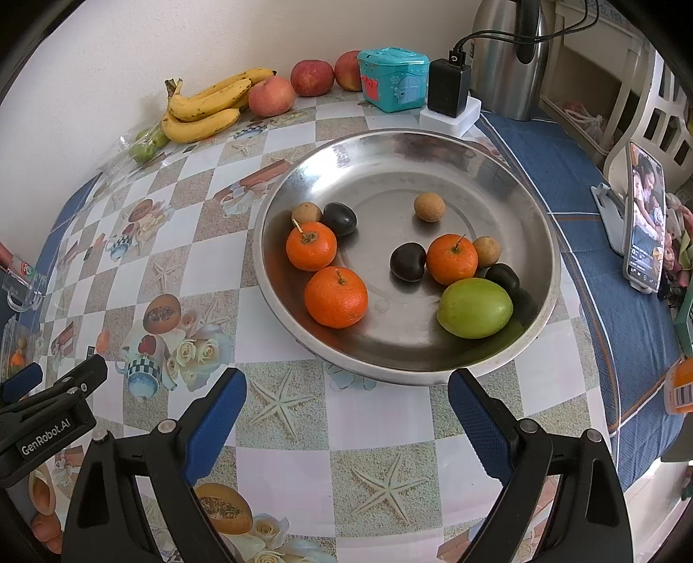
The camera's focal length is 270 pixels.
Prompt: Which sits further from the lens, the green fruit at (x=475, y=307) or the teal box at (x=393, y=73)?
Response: teal box

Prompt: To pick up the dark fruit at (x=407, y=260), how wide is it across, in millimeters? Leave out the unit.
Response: 24

